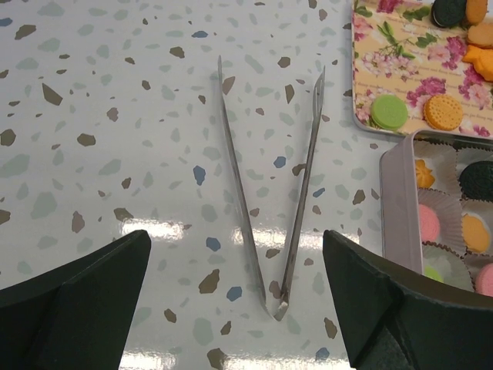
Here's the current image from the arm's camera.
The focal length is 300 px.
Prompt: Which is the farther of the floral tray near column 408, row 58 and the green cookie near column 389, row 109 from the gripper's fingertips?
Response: The floral tray.

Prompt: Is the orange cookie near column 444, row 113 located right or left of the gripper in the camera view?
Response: Right.

